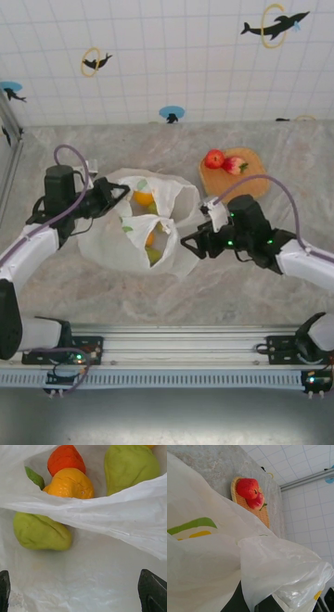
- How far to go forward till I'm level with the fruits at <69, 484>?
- Along the tool axis, the fruits at <69, 484> sits beyond the tool tip by 15.0 centimetres.
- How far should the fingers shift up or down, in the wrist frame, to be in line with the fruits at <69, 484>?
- In the wrist camera image, the vertical offset of the fruits at <69, 484> from the gripper's pointing line is 1.0 centimetres up.
